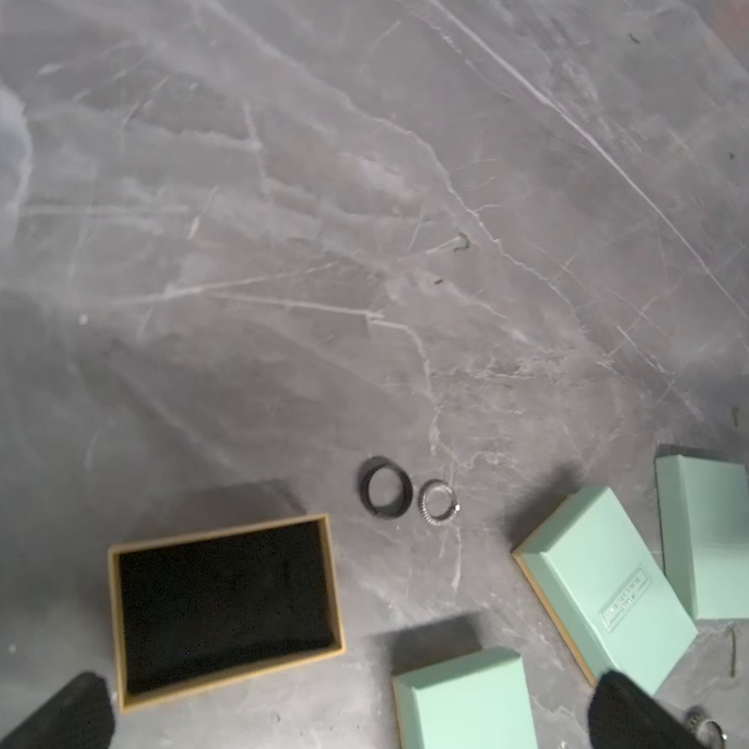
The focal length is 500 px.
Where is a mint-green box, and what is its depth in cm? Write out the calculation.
Location: (588, 562)
Edges: (559, 627), (658, 566)
Span in pixels = √((658 − 559)² + (627 − 566)²) = 116 px
True span ≈ 5.4 cm
Depth = focal length × true span / span in pixels = 500 × 5.4 / 116 = 23.3 cm
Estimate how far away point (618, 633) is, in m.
0.219
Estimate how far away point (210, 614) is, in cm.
17.8
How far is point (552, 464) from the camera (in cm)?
25.9
